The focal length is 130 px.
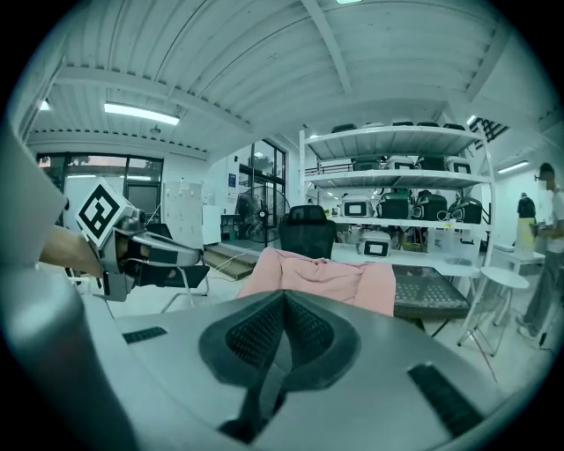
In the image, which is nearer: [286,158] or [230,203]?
[230,203]

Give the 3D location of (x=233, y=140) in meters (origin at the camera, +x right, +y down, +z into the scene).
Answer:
(-1.204, -2.039, 2.775)

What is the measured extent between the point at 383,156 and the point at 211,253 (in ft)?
12.690

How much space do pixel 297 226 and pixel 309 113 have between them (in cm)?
190.5

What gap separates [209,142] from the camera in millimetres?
2866

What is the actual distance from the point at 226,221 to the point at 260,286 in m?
3.943

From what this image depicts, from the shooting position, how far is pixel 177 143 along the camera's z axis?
2.594 meters

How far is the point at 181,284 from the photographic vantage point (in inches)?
40.39

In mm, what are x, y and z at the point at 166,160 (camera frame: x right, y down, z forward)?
(-3079, -1690, 2600)

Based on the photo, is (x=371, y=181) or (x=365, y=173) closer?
(x=365, y=173)

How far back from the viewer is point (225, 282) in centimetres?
199.4

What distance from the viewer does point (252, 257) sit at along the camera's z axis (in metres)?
2.641

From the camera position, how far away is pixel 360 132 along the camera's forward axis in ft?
3.315

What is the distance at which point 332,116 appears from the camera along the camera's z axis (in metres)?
1.722

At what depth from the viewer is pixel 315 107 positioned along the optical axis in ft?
5.480

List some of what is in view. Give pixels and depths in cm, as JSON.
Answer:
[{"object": "chair", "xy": [306, 236], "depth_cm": 120.2}]

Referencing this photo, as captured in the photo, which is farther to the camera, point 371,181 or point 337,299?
point 371,181

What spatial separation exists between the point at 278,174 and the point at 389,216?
20.706 ft
